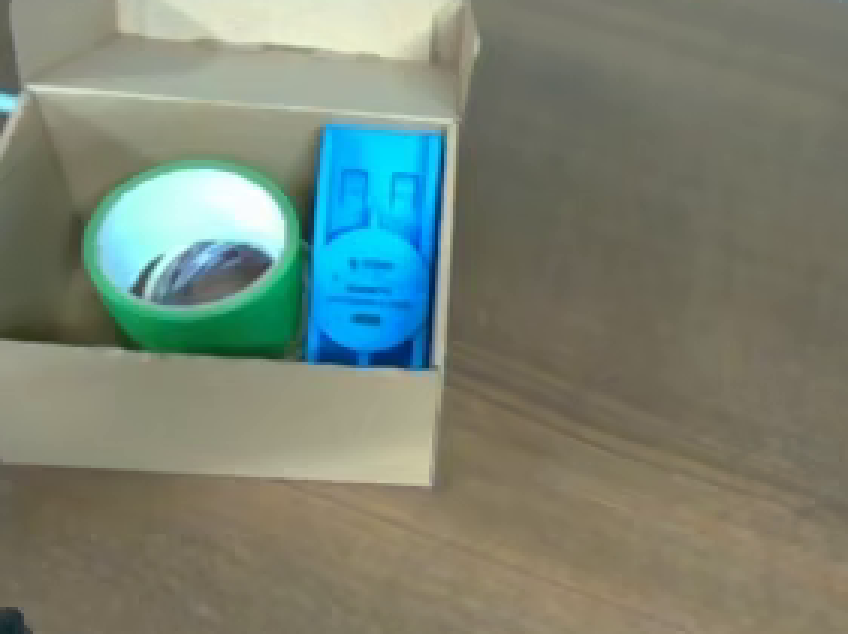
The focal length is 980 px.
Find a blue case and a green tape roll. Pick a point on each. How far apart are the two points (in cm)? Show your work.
Blue case: at (381, 167), depth ≈ 44.2 cm
Green tape roll: at (185, 203), depth ≈ 44.2 cm
Offset across the image ≈ 9.0 cm
Depth offset = 44.2 − 44.2 = 0.0 cm
Distance = √(offset across the image² + depth offset²) = √(9.0² + 0.0²) = 9.0 cm
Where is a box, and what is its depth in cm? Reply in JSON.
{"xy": [179, 61], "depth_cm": 48.8}
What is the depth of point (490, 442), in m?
0.464
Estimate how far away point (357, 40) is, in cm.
55.1
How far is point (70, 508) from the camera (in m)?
0.423
